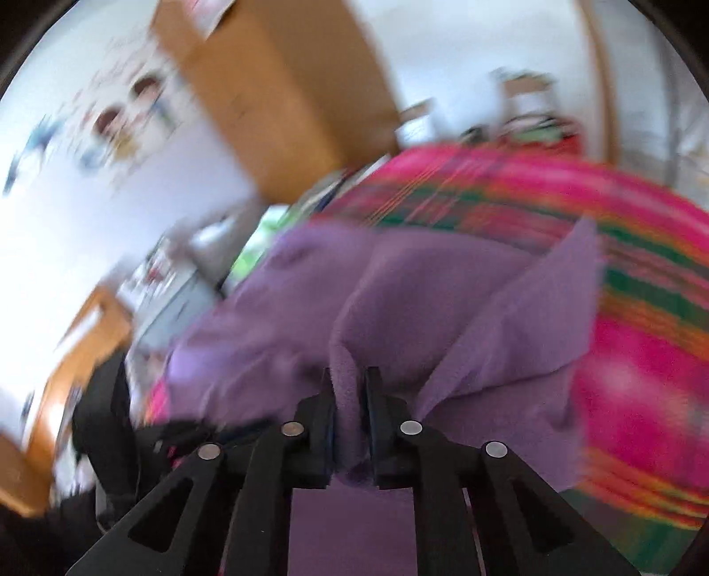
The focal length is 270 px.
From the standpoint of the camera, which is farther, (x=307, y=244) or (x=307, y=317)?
(x=307, y=244)

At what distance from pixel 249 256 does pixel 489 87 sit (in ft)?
3.746

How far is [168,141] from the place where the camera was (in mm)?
1066

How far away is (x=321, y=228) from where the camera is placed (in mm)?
389

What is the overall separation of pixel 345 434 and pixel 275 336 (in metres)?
0.214

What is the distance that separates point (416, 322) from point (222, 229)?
4.388 feet

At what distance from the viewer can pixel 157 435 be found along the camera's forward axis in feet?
0.550

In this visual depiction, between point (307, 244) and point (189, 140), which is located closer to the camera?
point (307, 244)

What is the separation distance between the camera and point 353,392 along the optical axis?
104mm

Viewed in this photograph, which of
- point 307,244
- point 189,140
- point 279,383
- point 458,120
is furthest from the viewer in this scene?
point 189,140

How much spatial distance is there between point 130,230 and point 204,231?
45.9cm

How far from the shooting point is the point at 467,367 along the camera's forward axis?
0.508 ft

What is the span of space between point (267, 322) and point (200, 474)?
264 mm

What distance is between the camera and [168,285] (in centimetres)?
106.1

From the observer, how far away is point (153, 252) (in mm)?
1192

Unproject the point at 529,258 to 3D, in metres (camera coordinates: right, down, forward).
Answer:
(0.167, -0.044, 0.217)

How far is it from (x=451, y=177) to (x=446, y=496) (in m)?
0.442

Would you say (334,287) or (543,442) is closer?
(543,442)

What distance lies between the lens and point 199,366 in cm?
30.5

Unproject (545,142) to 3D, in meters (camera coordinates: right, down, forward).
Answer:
(0.615, -0.519, 0.595)

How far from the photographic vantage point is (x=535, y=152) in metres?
0.350

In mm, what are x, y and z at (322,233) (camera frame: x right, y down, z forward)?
(-44, -102, 380)

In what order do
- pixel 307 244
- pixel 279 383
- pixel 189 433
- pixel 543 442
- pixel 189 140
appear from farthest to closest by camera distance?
pixel 189 140, pixel 307 244, pixel 279 383, pixel 189 433, pixel 543 442
